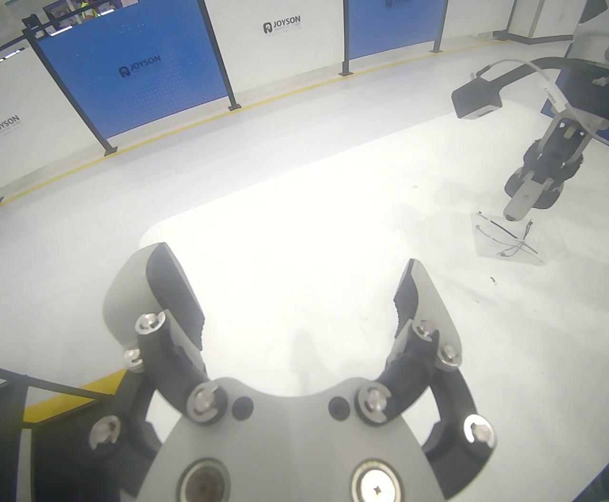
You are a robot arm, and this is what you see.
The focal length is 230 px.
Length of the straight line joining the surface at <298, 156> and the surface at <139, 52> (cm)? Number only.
182.1
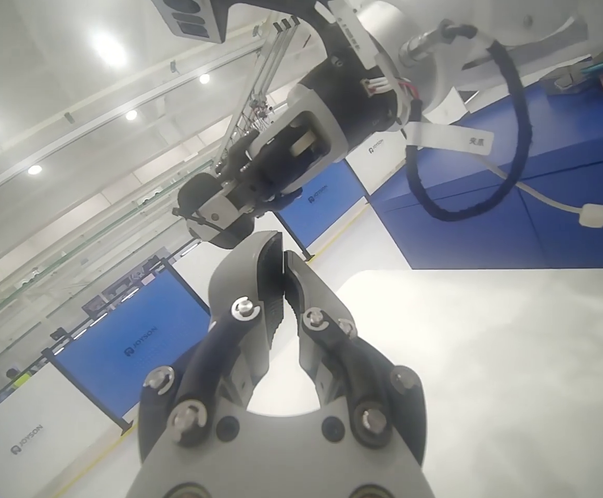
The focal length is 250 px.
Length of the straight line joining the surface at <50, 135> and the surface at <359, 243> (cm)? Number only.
440.0
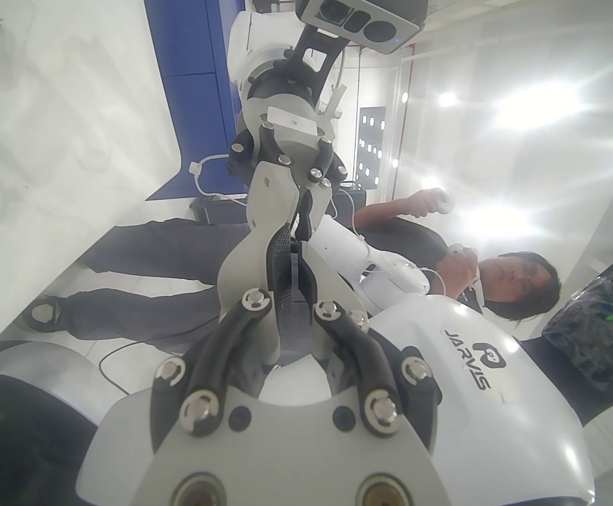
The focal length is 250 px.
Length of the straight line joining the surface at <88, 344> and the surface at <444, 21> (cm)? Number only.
803.4
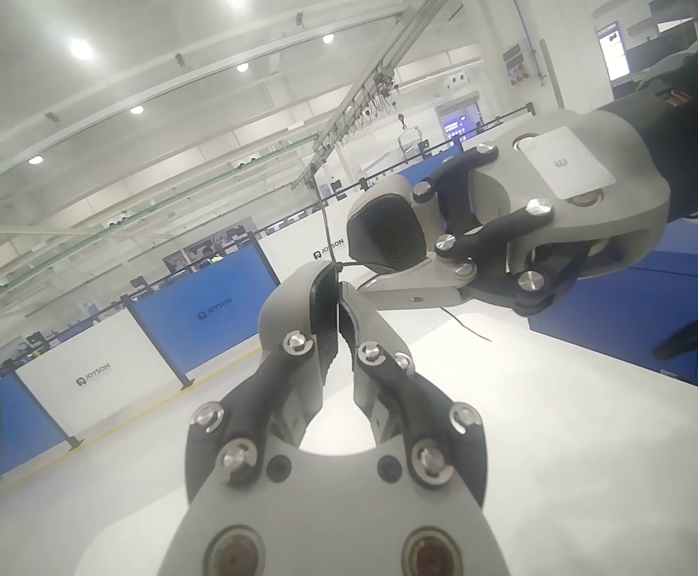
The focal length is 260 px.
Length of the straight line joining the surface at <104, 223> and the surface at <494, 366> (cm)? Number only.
703.9
